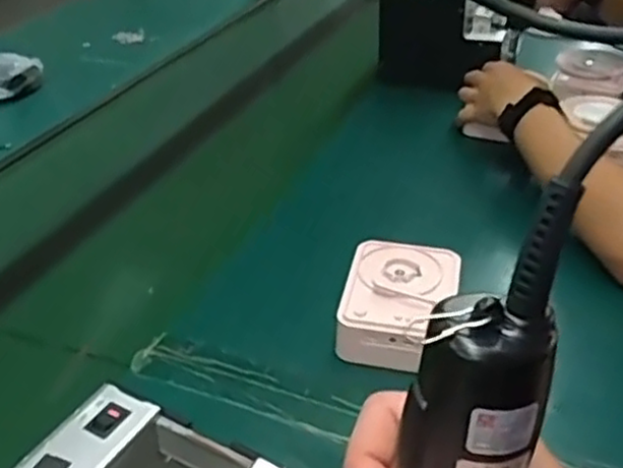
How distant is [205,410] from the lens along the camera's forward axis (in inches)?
23.15

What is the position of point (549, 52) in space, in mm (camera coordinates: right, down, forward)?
(361, -276, 1122)

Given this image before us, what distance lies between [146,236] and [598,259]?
2.634ft

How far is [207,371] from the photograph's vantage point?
615 millimetres

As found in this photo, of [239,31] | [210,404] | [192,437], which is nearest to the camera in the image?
[192,437]

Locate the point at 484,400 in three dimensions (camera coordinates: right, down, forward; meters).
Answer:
(0.049, 0.047, 0.212)

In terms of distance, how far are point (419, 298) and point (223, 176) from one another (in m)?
0.731

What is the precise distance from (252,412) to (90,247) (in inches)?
29.81

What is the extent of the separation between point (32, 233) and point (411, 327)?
0.823 metres

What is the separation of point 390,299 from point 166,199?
74.3 centimetres

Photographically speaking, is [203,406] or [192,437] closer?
[192,437]

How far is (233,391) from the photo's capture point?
59.8cm

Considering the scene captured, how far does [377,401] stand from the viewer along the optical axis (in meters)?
0.269

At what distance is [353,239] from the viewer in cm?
117.6

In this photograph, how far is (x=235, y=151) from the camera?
50.85 inches

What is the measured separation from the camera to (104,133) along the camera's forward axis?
1320 millimetres

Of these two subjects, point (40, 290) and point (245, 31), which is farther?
point (245, 31)

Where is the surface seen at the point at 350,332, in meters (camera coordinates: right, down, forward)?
(0.032, 0.081, 0.614)

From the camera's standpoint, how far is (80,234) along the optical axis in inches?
48.98

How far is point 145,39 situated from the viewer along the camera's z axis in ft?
4.463

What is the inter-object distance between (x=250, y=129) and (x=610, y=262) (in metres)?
0.749

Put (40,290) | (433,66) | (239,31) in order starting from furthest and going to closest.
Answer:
(239,31), (40,290), (433,66)
